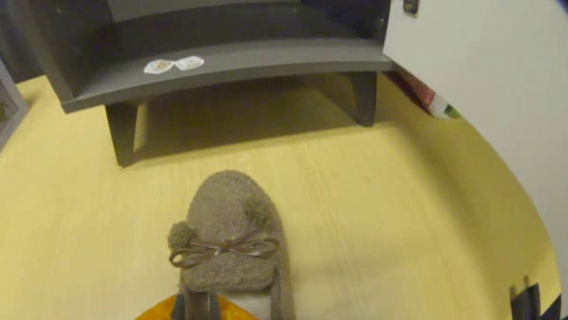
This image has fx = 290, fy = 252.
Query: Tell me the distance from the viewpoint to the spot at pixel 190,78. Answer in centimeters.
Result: About 24.1 cm
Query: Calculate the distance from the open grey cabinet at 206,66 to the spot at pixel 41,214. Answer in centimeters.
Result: About 26.4 cm
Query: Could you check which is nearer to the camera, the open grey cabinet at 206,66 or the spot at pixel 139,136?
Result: The open grey cabinet at 206,66
